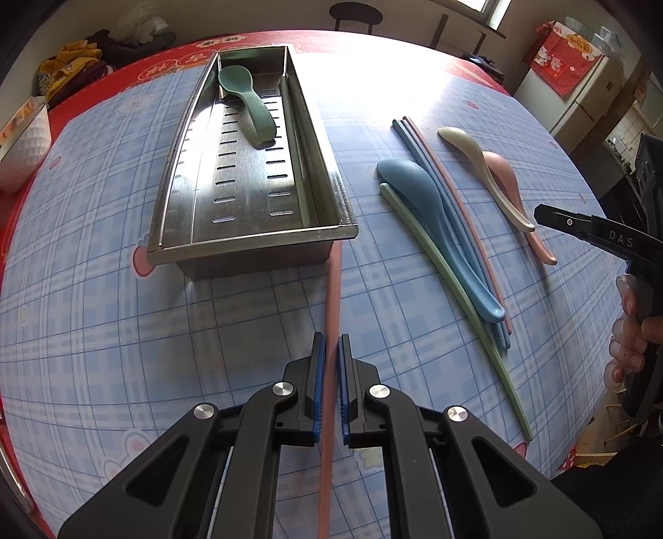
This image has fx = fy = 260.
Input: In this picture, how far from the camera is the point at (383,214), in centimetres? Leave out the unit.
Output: 16.8
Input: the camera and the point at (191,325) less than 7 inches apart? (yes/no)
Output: yes
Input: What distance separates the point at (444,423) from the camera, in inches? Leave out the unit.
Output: 2.4
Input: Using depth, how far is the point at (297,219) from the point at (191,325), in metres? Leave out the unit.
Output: 0.090
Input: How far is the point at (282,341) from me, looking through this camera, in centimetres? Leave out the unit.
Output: 12.7
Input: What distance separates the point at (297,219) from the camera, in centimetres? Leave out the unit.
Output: 15.6
